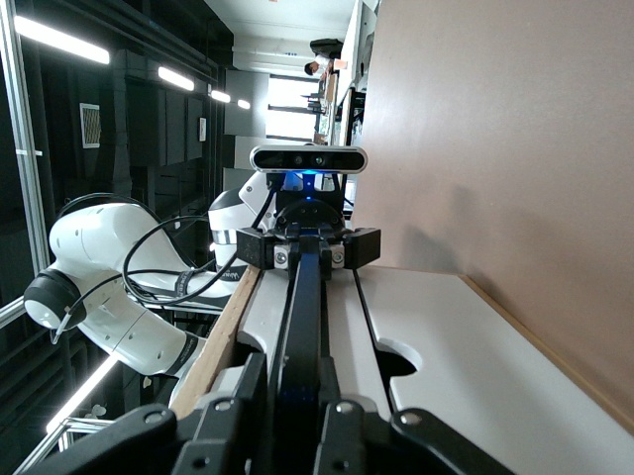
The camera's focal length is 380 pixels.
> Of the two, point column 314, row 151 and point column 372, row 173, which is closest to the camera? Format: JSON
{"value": "point column 314, row 151"}
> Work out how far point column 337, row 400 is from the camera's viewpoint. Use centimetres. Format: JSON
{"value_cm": 12.4}
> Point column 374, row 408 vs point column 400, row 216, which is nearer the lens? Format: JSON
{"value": "point column 374, row 408"}
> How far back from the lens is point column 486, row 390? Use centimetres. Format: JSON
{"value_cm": 18.1}
